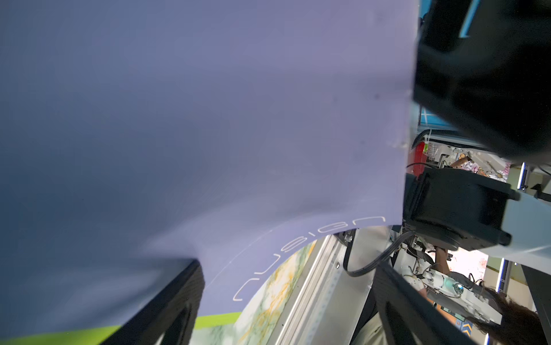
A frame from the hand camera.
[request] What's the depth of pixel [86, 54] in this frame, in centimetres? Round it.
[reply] The depth is 5 centimetres.
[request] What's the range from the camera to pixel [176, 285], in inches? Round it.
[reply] 3 inches from the camera.
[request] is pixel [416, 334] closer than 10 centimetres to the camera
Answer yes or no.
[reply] Yes.
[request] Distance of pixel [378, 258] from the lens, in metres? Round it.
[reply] Around 0.28 metres.
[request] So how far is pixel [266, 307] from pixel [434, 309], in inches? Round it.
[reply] About 7 inches apart.
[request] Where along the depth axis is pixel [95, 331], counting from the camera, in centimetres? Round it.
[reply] I'd estimate 9 centimetres.
